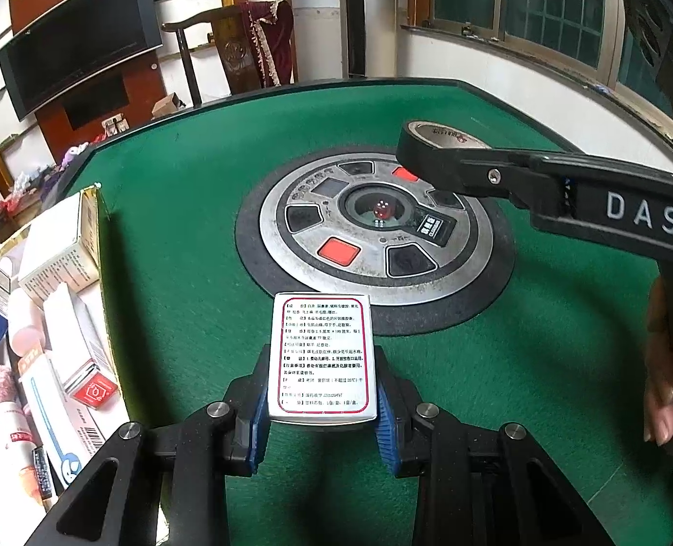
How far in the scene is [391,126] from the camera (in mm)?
360

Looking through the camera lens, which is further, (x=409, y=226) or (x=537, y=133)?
(x=537, y=133)

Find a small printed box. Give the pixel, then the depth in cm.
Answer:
[323, 358], 9.2 cm

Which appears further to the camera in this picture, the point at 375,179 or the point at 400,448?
the point at 375,179

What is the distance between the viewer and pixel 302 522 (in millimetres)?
99

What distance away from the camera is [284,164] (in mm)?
289

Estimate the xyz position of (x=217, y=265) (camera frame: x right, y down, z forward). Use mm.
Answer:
(-84, -6, 200)

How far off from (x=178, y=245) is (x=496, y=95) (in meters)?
1.54

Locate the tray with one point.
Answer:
(115, 371)

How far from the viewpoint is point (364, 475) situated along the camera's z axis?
0.12 m

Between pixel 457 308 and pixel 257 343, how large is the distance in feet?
0.40

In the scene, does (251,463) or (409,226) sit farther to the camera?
(409,226)

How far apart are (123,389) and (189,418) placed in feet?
0.21

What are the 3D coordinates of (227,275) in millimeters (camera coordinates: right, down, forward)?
(-74, 2, 194)

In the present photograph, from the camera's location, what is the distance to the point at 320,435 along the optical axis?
128 millimetres

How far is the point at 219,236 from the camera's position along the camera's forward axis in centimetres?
22.1

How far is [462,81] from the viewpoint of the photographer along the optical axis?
57.9cm

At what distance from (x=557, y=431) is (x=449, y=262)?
0.438ft

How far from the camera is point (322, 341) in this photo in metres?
0.10
